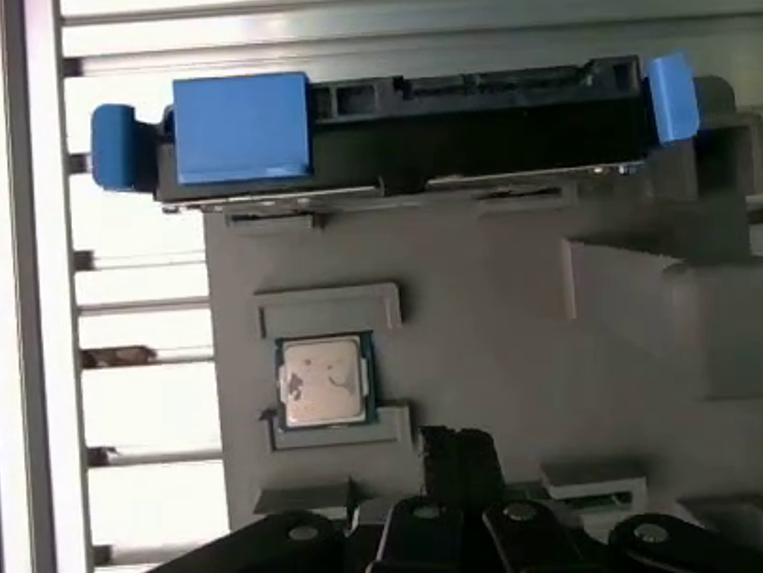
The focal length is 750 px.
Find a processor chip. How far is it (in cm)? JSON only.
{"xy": [321, 370], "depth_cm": 28.7}
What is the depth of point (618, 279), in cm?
21.6
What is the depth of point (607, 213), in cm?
29.9
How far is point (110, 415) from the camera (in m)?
0.301
